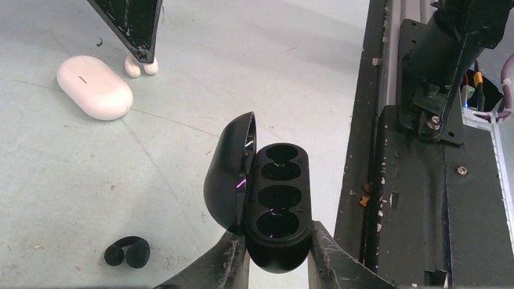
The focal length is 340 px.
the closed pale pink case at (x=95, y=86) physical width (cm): 4.0
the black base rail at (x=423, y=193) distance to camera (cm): 29.6
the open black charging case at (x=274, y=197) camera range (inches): 5.3
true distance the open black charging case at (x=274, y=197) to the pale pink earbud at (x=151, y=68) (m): 0.235
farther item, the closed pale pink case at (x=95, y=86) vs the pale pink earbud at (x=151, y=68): pale pink earbud
